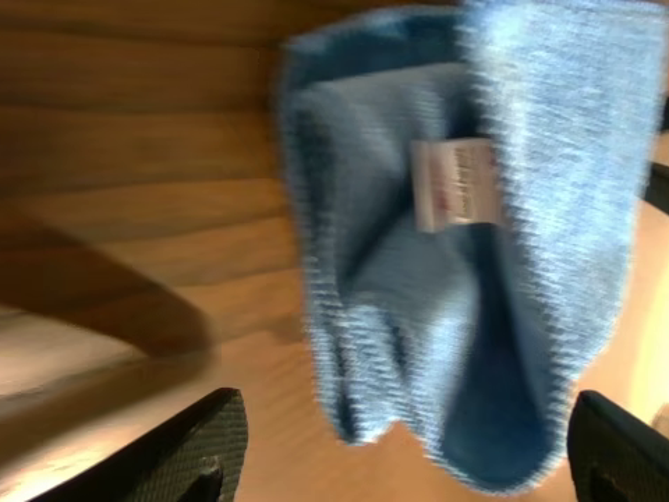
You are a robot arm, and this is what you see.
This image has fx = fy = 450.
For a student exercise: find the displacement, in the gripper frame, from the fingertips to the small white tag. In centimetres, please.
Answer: The gripper-frame move from the fingertips to the small white tag is 1.2 centimetres right, 4.6 centimetres up and 2.5 centimetres forward.
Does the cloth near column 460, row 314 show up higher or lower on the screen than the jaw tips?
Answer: In the frame, the cloth near column 460, row 314 appears higher than the jaw tips.
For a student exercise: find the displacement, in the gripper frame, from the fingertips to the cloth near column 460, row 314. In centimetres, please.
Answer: The gripper-frame move from the fingertips to the cloth near column 460, row 314 is 1.4 centimetres right, 1.4 centimetres up and 1.5 centimetres forward.
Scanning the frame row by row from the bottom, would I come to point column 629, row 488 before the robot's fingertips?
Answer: Yes.
